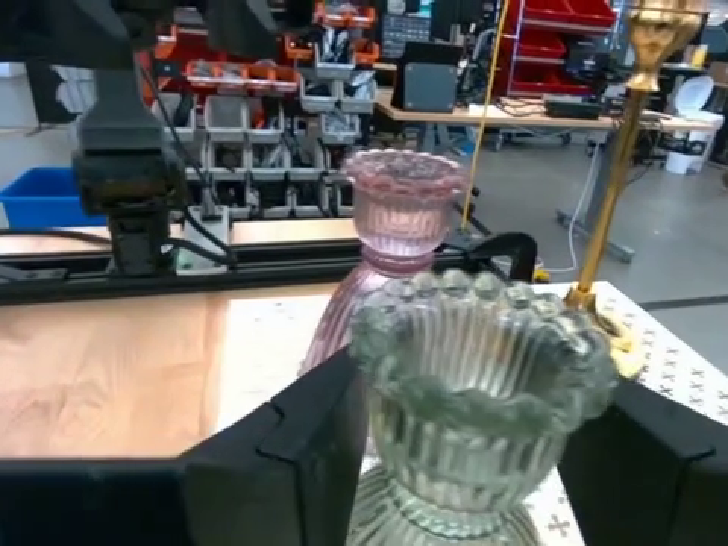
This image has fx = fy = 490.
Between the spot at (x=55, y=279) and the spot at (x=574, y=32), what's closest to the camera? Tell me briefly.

The spot at (x=55, y=279), by the look of it.

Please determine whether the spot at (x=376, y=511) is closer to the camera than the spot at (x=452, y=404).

nope

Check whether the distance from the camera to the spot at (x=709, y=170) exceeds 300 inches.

nope

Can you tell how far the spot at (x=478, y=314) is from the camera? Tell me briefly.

It's roughly 3.3 inches from the lens.

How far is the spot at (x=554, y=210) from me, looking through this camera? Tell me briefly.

Roughly 129.5 inches.

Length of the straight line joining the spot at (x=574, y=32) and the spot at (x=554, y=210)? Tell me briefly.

roughly 76.4 inches

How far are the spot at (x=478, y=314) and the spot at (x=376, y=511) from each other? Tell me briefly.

~1.5 inches

